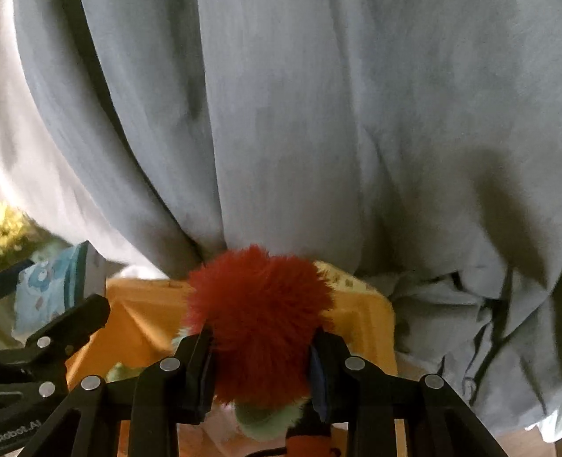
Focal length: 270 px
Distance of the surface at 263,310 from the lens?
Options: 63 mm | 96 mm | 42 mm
96 mm
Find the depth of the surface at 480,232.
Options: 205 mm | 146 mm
205 mm
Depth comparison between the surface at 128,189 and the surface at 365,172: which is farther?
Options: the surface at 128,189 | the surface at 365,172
the surface at 365,172
